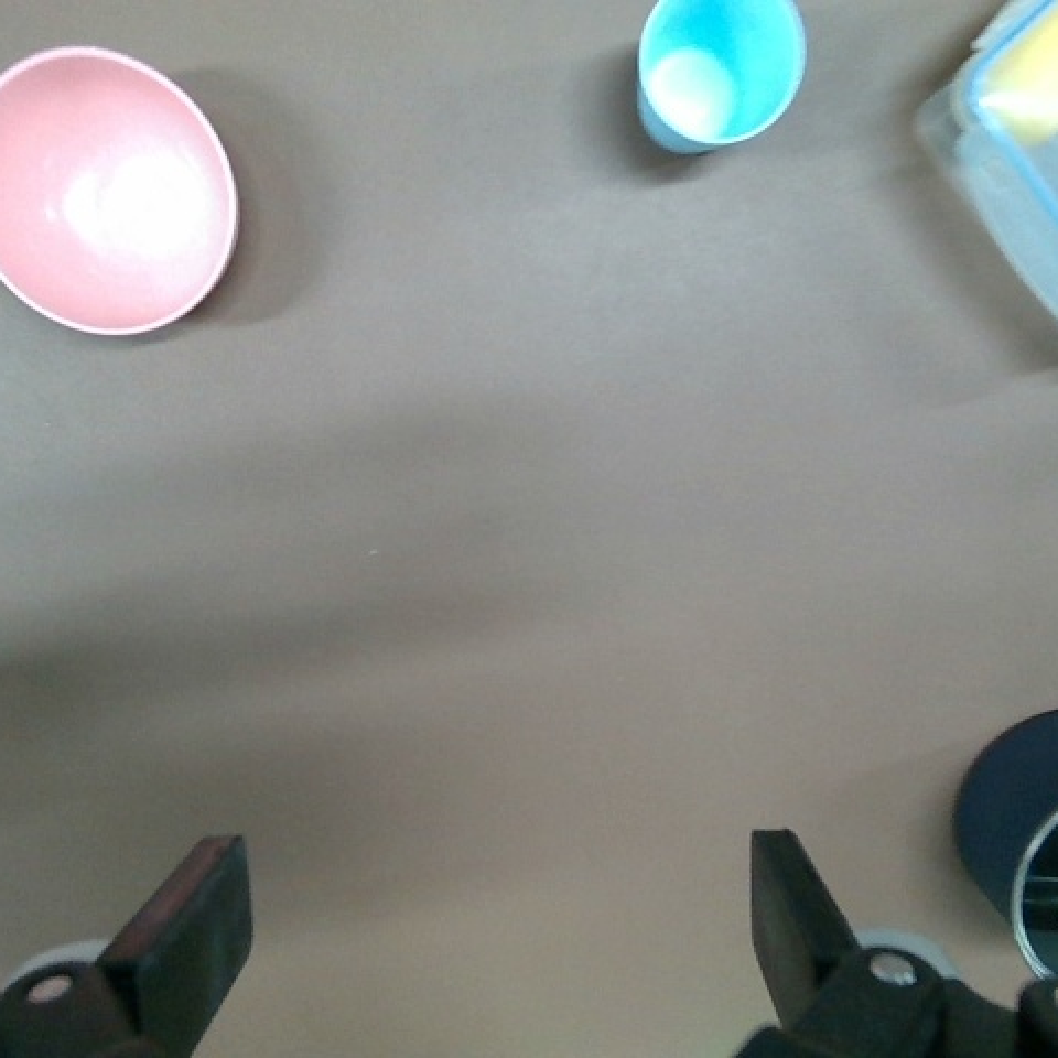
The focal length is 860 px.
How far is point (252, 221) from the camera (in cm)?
47.9
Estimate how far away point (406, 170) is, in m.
0.47
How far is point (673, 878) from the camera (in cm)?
59.3
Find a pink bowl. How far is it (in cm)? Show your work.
Pixel: (98, 186)
Edges: (5, 283), (189, 99)
Apparent span = √((189 - 5)² + (283 - 99)²) = 260 px
Real span ≈ 13.8 cm
Depth = focal length · real span / apparent span = 860 · 13.8 / 260 = 45.6 cm
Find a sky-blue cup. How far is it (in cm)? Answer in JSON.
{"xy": [719, 60], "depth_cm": 46.1}
